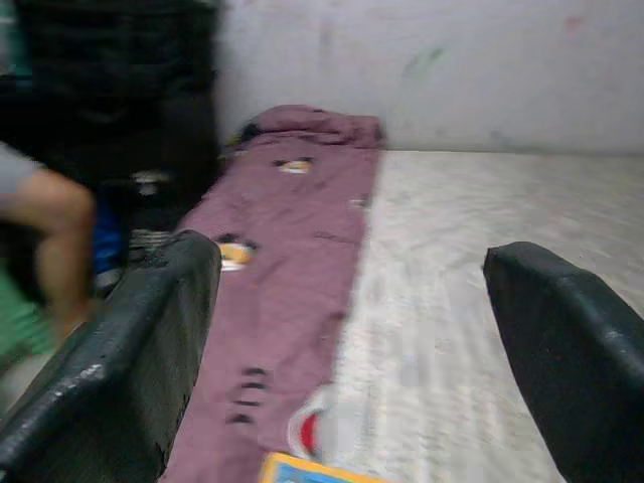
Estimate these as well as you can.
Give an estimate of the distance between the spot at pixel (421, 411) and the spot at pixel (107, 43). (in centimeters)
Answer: It comes to 102.7 centimeters.
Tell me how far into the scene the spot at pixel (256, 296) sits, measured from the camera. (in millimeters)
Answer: Roughly 698 millimeters from the viewpoint.
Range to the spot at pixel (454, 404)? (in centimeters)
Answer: Estimated at 52.9 centimeters.
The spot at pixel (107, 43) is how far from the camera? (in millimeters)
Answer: Estimated at 964 millimeters.
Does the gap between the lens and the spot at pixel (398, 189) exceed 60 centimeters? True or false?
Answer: true
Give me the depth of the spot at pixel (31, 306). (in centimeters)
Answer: Roughly 106.8 centimeters from the viewpoint.
